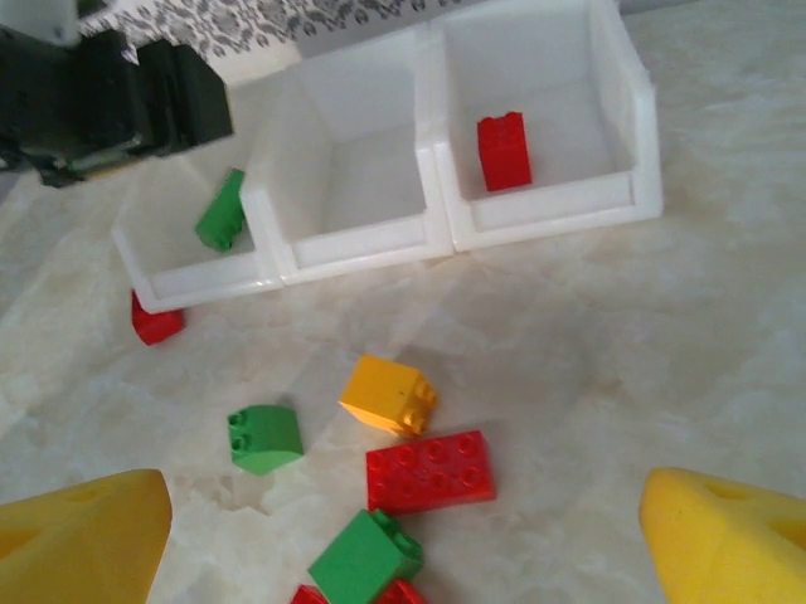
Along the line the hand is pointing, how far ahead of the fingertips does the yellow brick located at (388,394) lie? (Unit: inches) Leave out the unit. 6
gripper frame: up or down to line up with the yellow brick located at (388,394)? down
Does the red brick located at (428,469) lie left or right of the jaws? right
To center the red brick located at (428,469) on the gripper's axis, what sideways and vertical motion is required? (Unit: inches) right by 1 / down by 4
